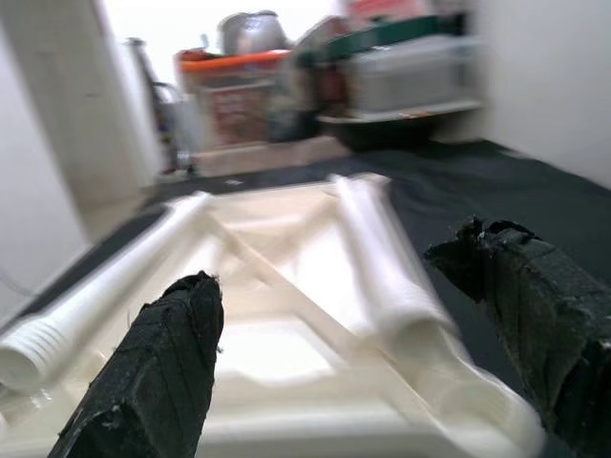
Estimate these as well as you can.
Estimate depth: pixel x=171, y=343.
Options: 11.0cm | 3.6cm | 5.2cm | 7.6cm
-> 7.6cm
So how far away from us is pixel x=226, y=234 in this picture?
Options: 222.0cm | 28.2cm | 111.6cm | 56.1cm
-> 56.1cm
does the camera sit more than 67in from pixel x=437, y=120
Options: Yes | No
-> No
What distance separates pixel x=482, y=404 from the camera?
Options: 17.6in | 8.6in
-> 8.6in
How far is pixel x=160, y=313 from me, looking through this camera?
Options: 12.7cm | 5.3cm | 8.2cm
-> 8.2cm
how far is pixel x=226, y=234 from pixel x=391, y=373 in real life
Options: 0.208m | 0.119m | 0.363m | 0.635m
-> 0.363m
